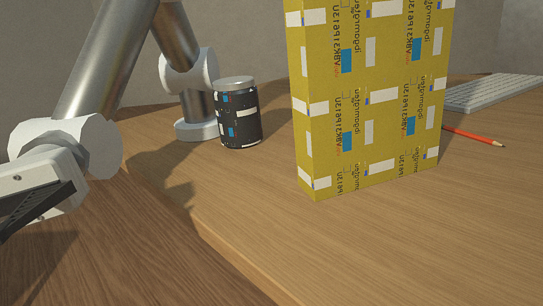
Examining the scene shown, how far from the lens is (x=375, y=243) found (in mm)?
319

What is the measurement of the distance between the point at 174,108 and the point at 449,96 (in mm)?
762

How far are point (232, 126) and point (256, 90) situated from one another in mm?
81

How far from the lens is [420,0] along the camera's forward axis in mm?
353

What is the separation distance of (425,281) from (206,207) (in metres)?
0.27

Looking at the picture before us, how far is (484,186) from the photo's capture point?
1.293 feet

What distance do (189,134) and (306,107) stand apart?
1.187 ft

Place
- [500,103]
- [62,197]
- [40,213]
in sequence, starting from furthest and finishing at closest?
[500,103], [62,197], [40,213]

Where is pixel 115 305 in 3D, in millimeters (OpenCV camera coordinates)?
(-546, 531, 1087)

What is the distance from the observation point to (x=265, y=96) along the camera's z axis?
0.99 m

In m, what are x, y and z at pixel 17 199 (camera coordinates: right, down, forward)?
(-0.218, 0.040, 0.267)

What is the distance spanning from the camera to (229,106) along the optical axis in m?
0.56

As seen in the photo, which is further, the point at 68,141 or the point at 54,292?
the point at 54,292

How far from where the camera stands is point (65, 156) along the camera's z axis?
29.8cm

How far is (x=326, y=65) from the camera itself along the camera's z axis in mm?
341

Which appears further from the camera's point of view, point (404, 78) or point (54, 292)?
point (54, 292)

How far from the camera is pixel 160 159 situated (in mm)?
591
